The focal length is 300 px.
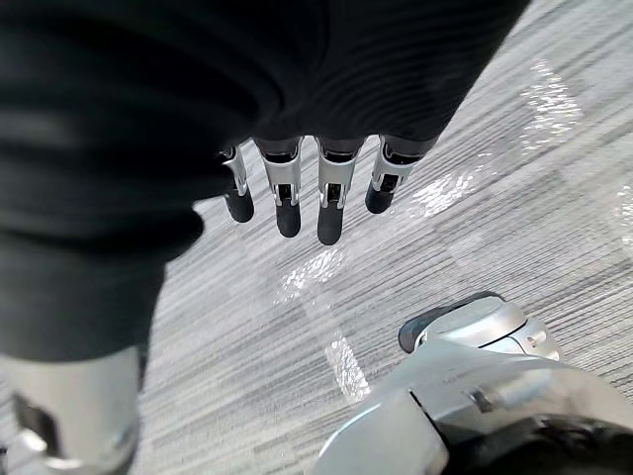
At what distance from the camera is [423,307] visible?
0.52m

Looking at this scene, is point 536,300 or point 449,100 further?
point 536,300

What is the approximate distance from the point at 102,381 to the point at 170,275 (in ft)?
2.47

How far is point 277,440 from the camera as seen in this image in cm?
61.6

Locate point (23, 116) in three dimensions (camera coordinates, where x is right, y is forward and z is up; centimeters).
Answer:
(-3.8, 3.9, 1.8)

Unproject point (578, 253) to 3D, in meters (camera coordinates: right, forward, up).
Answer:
(0.407, 0.446, -0.004)

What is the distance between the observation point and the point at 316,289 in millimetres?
601

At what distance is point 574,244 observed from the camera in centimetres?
44.9

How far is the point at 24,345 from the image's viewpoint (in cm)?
6.4

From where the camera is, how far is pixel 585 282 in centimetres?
43.9

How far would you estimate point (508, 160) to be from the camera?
491 millimetres

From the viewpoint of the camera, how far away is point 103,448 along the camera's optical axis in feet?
0.27

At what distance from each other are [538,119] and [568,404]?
0.53 m

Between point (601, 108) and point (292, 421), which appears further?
point (292, 421)

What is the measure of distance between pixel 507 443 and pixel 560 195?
0.50 meters

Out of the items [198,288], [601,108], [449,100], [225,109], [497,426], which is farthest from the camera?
[198,288]

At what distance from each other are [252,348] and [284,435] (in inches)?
7.25

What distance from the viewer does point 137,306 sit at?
72 mm

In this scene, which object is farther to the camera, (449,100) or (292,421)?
(292,421)

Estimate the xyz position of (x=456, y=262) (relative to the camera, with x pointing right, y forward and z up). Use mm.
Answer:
(253, 508, -20)

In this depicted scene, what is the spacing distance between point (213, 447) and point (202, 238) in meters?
0.48

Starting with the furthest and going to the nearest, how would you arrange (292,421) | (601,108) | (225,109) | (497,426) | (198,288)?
1. (198,288)
2. (292,421)
3. (601,108)
4. (497,426)
5. (225,109)

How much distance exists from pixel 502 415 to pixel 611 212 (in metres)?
0.50
